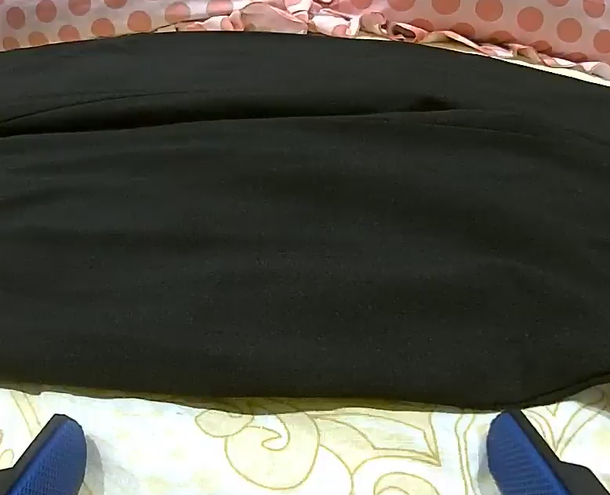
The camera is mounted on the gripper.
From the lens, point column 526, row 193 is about 18 cm away.
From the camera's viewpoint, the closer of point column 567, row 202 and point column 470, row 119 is point column 567, row 202.
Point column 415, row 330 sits 13 cm from the camera.
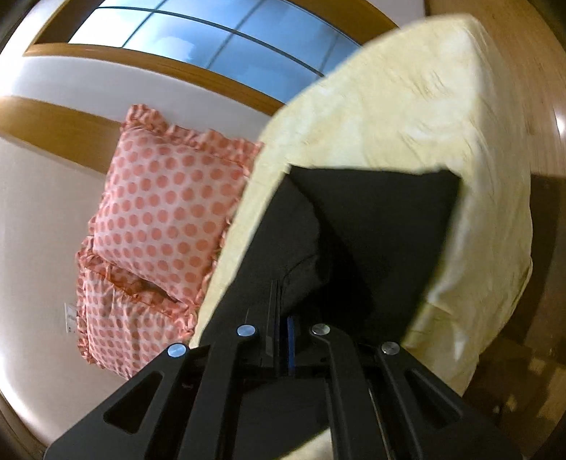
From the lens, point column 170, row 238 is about 44 cm away.
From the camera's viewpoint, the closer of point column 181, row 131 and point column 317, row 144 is point column 317, row 144.
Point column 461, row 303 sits 6 cm from the camera.
